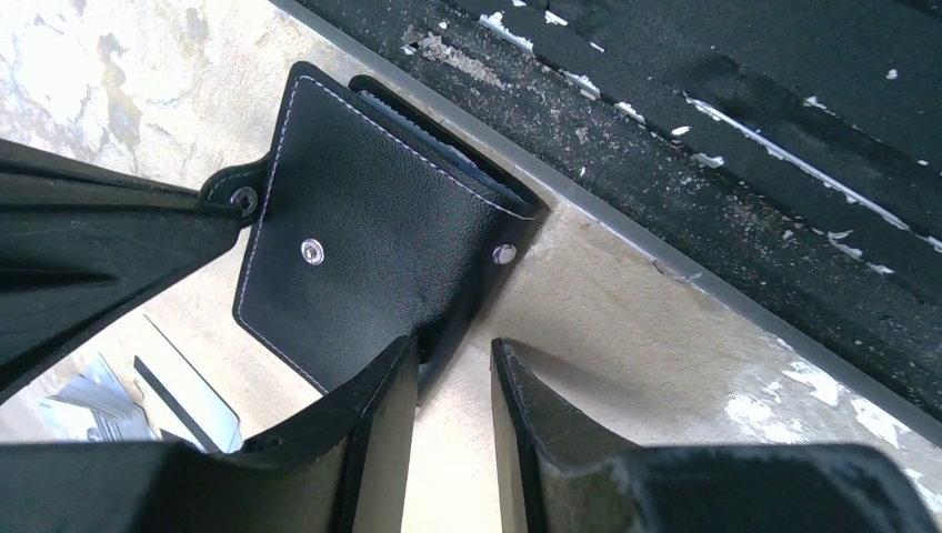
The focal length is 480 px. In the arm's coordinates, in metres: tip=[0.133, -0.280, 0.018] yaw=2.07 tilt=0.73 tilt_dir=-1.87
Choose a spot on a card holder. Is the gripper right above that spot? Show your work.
Card holder: pixel (393, 230)
Going straight down, the gripper lands at: (452, 348)
Offset right in the image ≈ -0.015 m
Offset up in the image ≈ 0.037 m
Image right, in the arm's axes = (cos(yaw), sin(yaw)) = (cos(2.07), sin(2.07)) = (-0.479, 0.878)
Image up, in the arm's axes = (-sin(yaw), cos(yaw)) = (-0.878, -0.479)
Move = offset right × image right + offset up × image up = -0.015 × (-0.479, 0.878) + 0.037 × (-0.878, -0.479) = (-0.025, -0.031) m
Target = tip + move = (0.133, -0.280) + (-0.025, -0.031) = (0.108, -0.311) m
Length of the move = √((-0.025)² + (-0.031)²) = 0.040 m
Lined up (within 0.02 m)? 0.040 ≥ 0.02, so no
